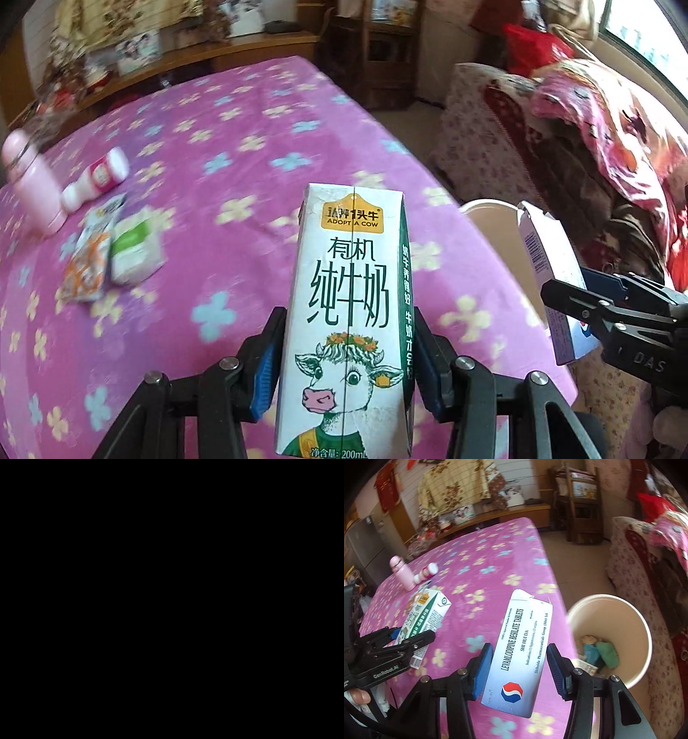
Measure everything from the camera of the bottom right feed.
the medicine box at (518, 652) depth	10.8cm
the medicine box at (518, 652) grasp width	4.3cm
